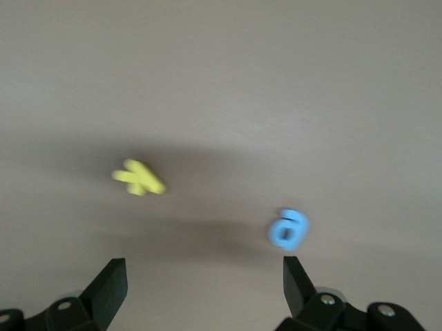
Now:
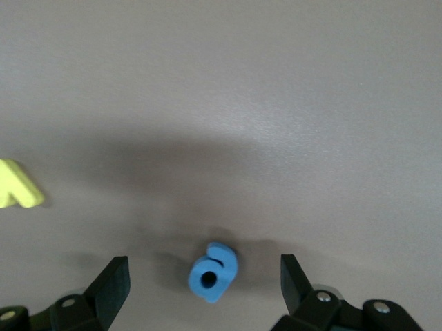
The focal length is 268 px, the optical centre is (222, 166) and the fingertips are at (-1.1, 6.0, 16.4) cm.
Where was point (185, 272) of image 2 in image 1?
[266, 230]
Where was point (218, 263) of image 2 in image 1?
[292, 221]
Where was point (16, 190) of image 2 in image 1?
[149, 183]
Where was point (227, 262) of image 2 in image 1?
[300, 220]
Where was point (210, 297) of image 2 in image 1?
[288, 246]
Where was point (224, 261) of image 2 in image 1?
[297, 220]
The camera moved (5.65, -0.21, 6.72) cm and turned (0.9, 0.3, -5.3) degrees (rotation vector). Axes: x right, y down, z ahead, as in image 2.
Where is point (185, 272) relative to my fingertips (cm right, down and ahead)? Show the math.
Same point in image 1: (266, 230)
Lens distortion: small
Corrected for the turn = (266, 230) rotated by (-0.9, -0.3, 5.3) degrees = (258, 238)
Parallax in x = 258 - 185 = 73 px
Pixels from centre = 258 - 222 = 36 px
Depth = (focal length * move right - pixels from centre * move ahead) / parallax = (268 * 5.65 - 36 * 6.72) / 73 = (1514.2 - 241.92) / 73 = 1272.28 / 73 = 17.4 cm
Right of the camera = (x - centre x) * depth / focal length = (185 - 222) * 17.4 / 268 = -2.4 cm
Down from the camera = (y - centre y) * depth / focal length = (272 - 166) * 17.4 / 268 = 6.9 cm
Offset = (right, down, depth) - fingertips = (-2.4, 6.9, 17.4) - (-1.1, 6.0, 16.4) = (-1.3, 0.9, 1.0) cm
Would closing now pinch that exact spot? maybe
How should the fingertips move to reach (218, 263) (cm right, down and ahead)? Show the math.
Same point in image 1: (292, 221)
Lens distortion: small
Corrected for the turn = (292, 221) rotated by (-0.9, -0.3, 5.3) degrees = (285, 232)
Parallax in x = 285 - 218 = 67 px
Pixels from centre = 285 - 222 = 63 px
Depth = (focal length * move right - pixels from centre * move ahead) / parallax = (268 * 5.65 - 63 * 6.72) / 67 = (1514.2 - 423.36) / 67 = 1090.84 / 67 = 16.3 cm
Right of the camera = (x - centre x) * depth / focal length = (218 - 222) * 16.3 / 268 = -0.2 cm
Down from the camera = (y - centre y) * depth / focal length = (263 - 166) * 16.3 / 268 = 5.9 cm
Offset = (right, down, depth) - fingertips = (-0.2, 5.9, 16.3) - (-1.1, 6.0, 16.4) = (0.9, -0.1, -0.1) cm
Would closing now pinch that exact spot? yes
